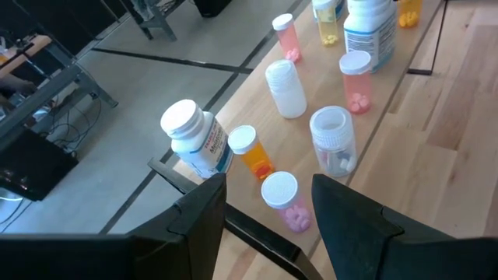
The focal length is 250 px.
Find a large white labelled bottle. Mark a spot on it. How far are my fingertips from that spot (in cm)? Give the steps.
Where the fingertips would meet: at (274, 186), depth ≈ 11.0 cm
Large white labelled bottle: at (191, 125), depth ≈ 23.0 cm
Ahead = object depth − fingertip depth = 23.0 − 11.0 = 12.0 cm
Right of the fingertips ≈ -6.5 cm
Down from the fingertips ≈ -3.4 cm
Straight-line distance = √(ahead² + right² + down²) = √(12.0² + (-6.5)² + (-3.4)²) = 14.1 cm
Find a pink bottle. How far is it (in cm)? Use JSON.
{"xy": [355, 61], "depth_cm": 22.9}
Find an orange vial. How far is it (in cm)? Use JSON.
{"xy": [244, 143], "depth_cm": 21.3}
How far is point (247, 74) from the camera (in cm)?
218.6
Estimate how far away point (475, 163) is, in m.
0.330
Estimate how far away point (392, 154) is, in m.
0.381
